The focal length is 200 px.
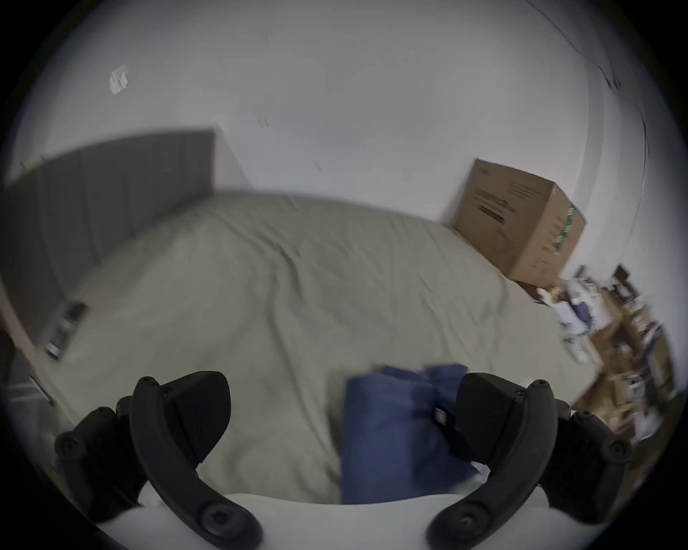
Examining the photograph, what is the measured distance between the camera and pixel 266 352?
0.26 meters

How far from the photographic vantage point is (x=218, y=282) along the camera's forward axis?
1.147 feet

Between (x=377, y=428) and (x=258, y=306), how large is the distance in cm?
26.1

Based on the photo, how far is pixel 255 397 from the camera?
20.4 centimetres

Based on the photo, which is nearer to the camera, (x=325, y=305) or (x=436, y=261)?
(x=325, y=305)

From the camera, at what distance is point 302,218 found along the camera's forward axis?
70.3cm

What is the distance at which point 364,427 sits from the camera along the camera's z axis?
0.18 meters

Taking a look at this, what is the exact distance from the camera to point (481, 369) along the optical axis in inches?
11.91

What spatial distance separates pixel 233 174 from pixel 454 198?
52.27 inches

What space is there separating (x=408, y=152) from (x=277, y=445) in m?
1.25

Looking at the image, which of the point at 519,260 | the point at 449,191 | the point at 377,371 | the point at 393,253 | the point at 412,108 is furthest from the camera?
the point at 449,191

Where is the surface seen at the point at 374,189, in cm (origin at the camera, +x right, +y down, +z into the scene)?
(17.0, -48.5, 107.1)

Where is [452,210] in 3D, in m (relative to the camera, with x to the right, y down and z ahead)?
(0.702, -0.425, 1.168)

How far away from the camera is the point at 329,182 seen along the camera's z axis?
1.03 m

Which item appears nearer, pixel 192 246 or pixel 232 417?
pixel 232 417

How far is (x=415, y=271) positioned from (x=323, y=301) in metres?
0.30

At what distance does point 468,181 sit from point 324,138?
2.980 ft

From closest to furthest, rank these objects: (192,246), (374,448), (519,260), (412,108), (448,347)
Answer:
(374,448), (448,347), (192,246), (519,260), (412,108)

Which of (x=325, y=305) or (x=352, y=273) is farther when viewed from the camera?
(x=352, y=273)

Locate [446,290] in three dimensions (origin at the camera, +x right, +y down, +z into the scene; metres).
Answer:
(0.275, 0.040, 0.503)

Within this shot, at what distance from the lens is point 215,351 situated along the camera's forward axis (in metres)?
0.24

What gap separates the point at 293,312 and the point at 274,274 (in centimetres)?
11.7

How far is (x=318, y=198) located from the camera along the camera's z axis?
1.00 metres
